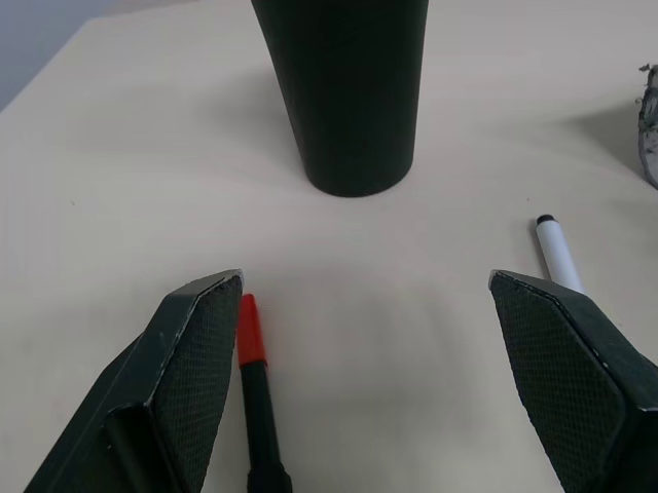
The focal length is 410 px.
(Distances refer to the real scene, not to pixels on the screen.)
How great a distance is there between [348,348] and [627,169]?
0.16 metres

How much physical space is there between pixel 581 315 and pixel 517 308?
0.062 ft

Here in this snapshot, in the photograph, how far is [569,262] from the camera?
0.16 meters

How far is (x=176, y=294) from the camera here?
7.8 centimetres

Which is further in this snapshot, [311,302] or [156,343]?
[311,302]

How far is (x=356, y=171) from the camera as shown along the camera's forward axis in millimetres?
198

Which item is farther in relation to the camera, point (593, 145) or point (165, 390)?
point (593, 145)

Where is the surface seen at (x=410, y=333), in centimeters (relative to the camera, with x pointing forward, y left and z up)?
(15.1, -3.0, -3.2)

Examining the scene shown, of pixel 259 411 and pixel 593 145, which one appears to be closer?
pixel 259 411

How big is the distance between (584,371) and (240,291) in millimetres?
77

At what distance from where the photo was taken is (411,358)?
0.469 ft

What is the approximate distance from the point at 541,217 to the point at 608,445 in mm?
131

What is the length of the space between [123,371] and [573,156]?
0.22 meters

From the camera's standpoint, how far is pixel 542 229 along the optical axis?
170mm

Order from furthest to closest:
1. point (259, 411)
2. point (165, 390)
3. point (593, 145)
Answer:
1. point (593, 145)
2. point (259, 411)
3. point (165, 390)

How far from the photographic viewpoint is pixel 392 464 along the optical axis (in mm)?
118

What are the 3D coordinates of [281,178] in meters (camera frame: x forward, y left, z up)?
(0.223, 0.026, 0.038)

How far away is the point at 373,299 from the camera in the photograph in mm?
165

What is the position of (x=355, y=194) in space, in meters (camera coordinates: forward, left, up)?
(0.206, -0.013, 0.027)

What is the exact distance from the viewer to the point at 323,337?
0.16 metres

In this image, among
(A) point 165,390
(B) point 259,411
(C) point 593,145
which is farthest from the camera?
(C) point 593,145

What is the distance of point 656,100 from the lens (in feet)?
0.60

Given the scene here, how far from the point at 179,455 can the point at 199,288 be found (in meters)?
0.03
